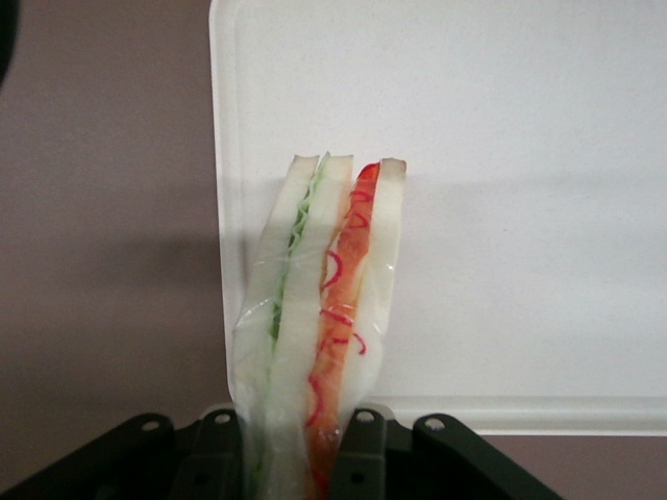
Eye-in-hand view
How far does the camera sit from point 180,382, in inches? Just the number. 10
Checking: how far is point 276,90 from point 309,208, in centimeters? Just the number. 11
